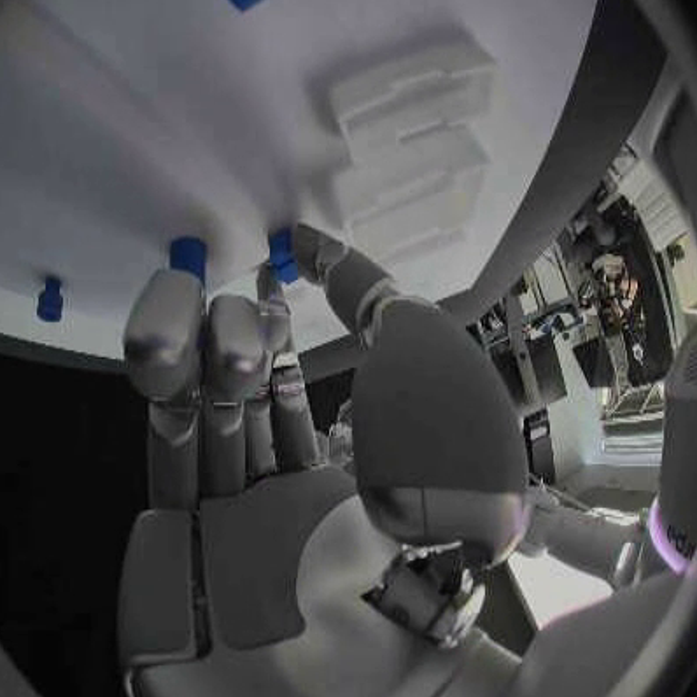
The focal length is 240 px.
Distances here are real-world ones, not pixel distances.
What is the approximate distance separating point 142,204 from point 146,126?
27 millimetres

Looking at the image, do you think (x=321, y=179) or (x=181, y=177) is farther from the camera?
(x=321, y=179)

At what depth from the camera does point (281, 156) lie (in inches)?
2.91

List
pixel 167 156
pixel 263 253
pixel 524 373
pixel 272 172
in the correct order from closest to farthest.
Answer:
pixel 167 156 < pixel 272 172 < pixel 263 253 < pixel 524 373

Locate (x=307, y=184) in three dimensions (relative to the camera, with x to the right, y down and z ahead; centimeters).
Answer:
(-1.6, -5.5, 8.9)

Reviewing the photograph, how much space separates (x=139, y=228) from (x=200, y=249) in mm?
29

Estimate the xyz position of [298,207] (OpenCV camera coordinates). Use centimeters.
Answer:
(-2.2, -5.1, 9.9)

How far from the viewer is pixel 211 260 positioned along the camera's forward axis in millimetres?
103

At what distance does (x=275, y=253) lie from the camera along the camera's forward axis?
4.04 inches

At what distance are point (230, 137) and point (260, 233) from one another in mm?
45

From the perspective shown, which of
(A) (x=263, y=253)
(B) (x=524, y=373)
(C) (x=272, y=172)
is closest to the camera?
(C) (x=272, y=172)

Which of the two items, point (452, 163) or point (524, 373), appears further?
point (524, 373)

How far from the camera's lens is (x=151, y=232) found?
0.237ft

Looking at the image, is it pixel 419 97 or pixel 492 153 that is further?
pixel 492 153

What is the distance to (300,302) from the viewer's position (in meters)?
0.195

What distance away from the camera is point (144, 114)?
0.039 m

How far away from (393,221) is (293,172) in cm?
6.2

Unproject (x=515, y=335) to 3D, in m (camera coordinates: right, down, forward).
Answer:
(1.049, -0.052, 1.296)

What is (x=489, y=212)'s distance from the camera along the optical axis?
146 mm

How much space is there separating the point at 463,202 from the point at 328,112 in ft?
0.263

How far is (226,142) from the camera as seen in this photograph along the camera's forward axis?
0.060 m

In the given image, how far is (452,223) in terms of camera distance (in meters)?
0.114

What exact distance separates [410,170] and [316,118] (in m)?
0.041
